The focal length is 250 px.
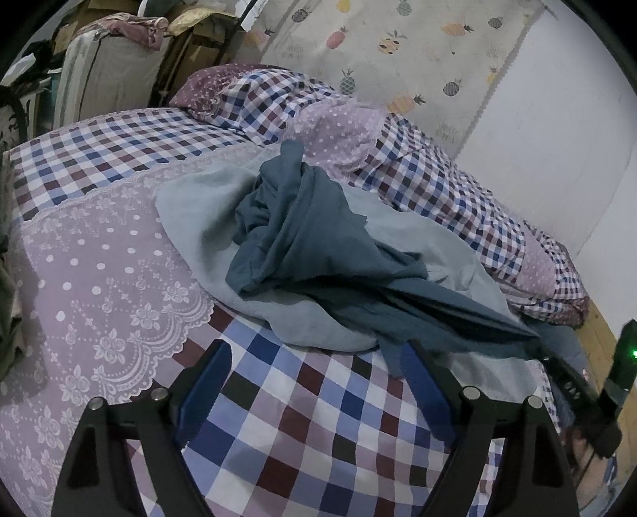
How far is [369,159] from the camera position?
60.3cm

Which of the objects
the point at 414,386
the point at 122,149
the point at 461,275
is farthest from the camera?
the point at 461,275

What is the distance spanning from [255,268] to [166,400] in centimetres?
15.7

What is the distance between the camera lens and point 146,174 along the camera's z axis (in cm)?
28.8

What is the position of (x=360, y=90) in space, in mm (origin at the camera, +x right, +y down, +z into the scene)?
(196, -785, 945)

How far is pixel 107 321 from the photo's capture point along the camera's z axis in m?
0.126

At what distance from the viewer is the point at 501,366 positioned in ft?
1.185

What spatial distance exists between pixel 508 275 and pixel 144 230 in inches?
37.42

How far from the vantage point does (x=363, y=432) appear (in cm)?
18.1

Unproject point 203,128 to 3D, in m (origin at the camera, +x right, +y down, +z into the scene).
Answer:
(-0.284, -0.333, 0.512)

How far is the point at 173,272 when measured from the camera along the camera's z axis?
0.677 ft

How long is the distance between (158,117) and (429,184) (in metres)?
0.746

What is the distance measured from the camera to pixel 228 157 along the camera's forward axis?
45.1 cm

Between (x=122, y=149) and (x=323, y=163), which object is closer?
(x=122, y=149)

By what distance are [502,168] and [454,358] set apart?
3.596ft

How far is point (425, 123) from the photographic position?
37.13 inches

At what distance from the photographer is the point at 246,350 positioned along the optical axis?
18.9 centimetres

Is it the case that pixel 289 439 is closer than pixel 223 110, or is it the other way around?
pixel 289 439

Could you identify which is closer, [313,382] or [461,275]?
[313,382]

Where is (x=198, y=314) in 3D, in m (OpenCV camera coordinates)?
(-0.102, 0.046, 0.189)

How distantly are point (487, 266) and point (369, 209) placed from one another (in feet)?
1.482

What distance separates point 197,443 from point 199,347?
76 mm

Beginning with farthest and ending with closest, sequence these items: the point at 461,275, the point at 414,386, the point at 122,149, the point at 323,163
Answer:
the point at 323,163
the point at 461,275
the point at 122,149
the point at 414,386
